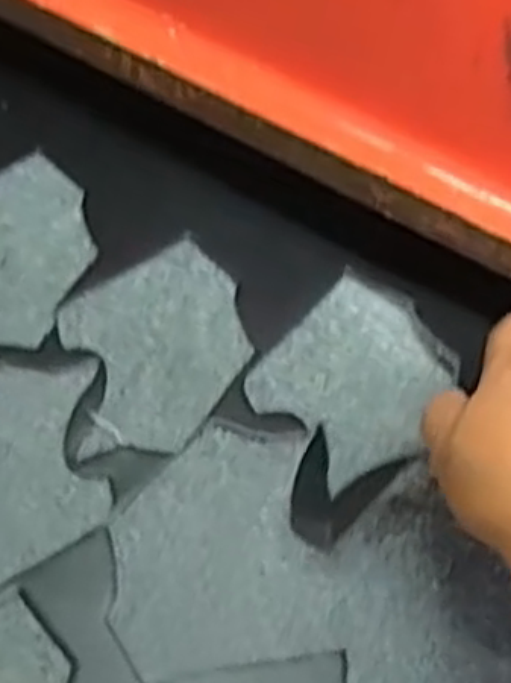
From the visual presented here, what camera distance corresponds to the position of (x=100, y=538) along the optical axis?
18.29 inches

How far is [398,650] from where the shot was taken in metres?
0.44

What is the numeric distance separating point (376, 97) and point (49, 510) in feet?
0.84

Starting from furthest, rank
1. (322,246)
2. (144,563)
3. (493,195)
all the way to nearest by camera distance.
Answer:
(322,246) > (493,195) > (144,563)

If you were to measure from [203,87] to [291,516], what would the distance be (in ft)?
0.76

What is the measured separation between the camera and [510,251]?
0.51 meters

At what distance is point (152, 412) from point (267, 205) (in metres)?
0.16

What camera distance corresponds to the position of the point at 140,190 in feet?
1.95

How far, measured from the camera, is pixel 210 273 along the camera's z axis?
562mm

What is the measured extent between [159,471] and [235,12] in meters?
0.24

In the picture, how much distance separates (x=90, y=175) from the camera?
1.967 ft

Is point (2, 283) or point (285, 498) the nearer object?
point (285, 498)

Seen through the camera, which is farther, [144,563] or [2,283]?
[2,283]

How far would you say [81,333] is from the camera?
20.95 inches

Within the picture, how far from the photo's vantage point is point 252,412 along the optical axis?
1.675ft

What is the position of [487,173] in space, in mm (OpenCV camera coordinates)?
(113, -81, 510)

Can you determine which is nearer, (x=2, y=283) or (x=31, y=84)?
(x=2, y=283)

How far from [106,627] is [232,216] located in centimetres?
25.9

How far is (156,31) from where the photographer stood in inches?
22.36

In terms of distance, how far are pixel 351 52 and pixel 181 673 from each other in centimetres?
30.4

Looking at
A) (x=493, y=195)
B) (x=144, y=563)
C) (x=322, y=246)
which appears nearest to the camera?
(x=144, y=563)

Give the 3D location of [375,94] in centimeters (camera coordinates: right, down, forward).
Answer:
(5.8, -11.9, 51.4)

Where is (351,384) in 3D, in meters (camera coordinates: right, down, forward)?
(0.050, 0.023, 0.527)
